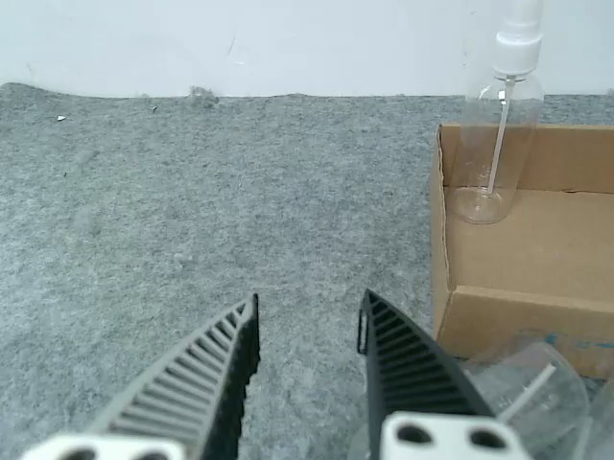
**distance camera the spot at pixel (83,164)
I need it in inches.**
12.8

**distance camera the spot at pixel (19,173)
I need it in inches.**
12.9

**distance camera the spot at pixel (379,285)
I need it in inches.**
9.2

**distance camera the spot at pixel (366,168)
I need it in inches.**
11.5

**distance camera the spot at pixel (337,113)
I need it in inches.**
13.2

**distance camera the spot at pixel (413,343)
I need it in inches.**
4.1

